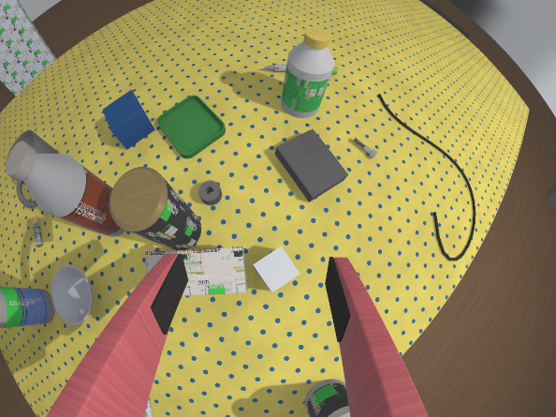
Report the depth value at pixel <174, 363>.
245mm
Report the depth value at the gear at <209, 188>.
298mm
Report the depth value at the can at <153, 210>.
163mm
